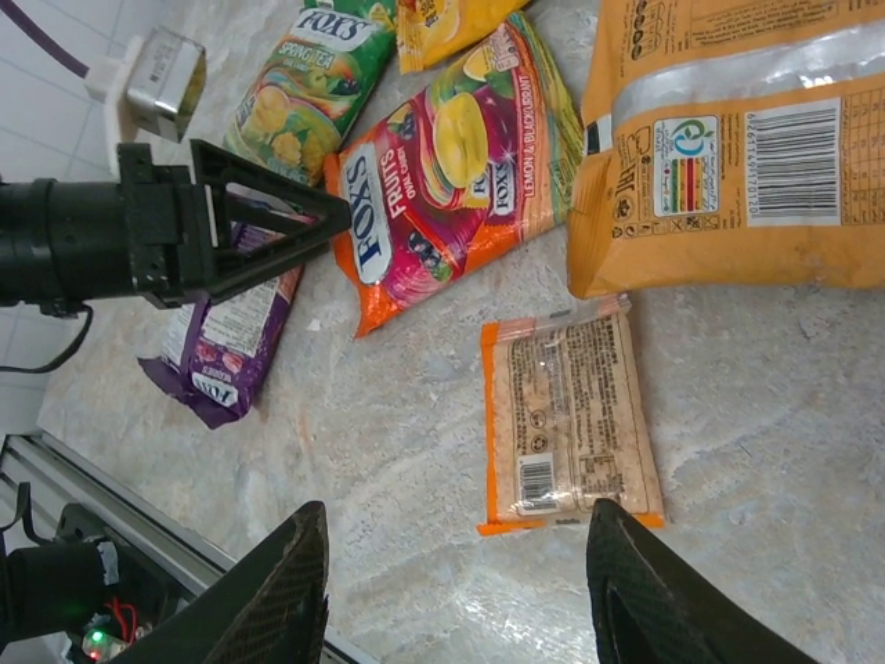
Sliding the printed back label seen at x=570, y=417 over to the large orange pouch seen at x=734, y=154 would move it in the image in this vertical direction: up.
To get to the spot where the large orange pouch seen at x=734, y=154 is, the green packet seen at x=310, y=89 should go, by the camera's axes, 19.9 cm to the right, 10.1 cm down and 17.1 cm back.
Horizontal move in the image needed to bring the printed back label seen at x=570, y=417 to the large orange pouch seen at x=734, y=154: right.
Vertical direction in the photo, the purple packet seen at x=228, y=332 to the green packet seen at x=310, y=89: up.
